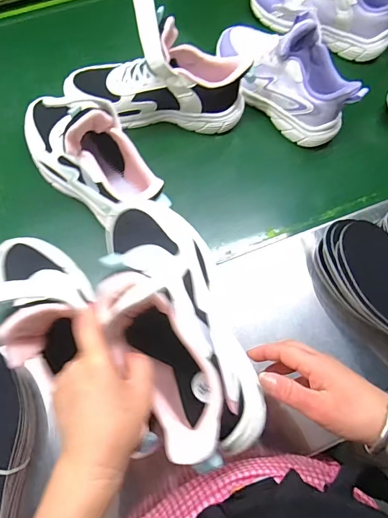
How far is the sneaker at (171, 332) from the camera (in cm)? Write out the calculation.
Opposite edges: (124, 205), (223, 454)
True size across the line of sight ≈ 24.7 cm
Apparent size = √((223 - 124)² + (454 - 205)²) = 268 px
Focal length ≈ 390 px
Distance = focal length × true size / apparent size = 390 × 24.7 / 268 = 35.9 cm
